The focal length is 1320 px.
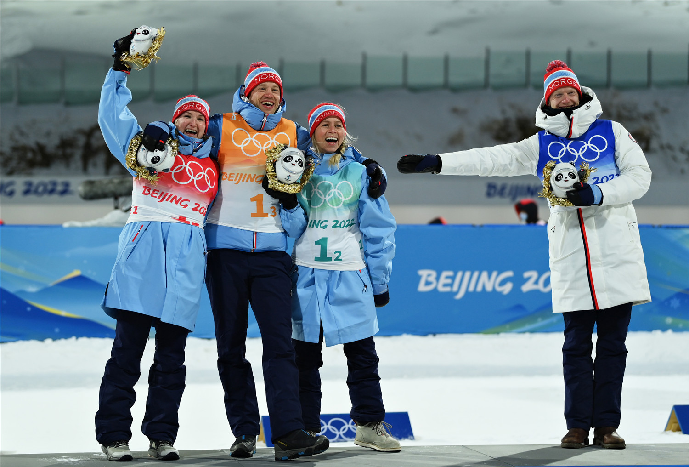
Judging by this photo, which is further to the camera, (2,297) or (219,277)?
(2,297)

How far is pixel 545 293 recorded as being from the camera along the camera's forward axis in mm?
12789

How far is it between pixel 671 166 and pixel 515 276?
22617 mm

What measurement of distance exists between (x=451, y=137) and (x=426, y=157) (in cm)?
2771

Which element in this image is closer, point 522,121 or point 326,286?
point 326,286

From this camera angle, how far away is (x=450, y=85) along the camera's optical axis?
34.8m

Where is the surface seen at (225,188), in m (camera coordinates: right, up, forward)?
(-0.58, 0.22, 6.46)

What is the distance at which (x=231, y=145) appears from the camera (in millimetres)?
6504

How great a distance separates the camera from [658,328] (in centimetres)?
1294

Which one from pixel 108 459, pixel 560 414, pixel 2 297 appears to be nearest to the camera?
pixel 108 459

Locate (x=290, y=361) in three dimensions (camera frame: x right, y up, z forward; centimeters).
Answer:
(-25, -60, 615)

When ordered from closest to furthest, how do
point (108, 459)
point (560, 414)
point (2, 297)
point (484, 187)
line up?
point (108, 459) < point (560, 414) < point (2, 297) < point (484, 187)

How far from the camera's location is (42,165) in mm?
32125

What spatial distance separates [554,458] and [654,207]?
85.0 feet

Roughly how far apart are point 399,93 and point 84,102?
8195 millimetres

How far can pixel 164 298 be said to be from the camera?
6012 mm

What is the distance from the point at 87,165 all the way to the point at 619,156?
87.6 ft

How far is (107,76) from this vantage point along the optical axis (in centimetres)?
622

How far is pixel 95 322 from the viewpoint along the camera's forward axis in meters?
11.8

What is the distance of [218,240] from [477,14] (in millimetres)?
27124

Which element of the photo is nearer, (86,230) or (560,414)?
(560,414)

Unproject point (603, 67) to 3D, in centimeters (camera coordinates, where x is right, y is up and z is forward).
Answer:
(687, 441, 3491)

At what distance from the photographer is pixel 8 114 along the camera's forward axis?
32969 millimetres
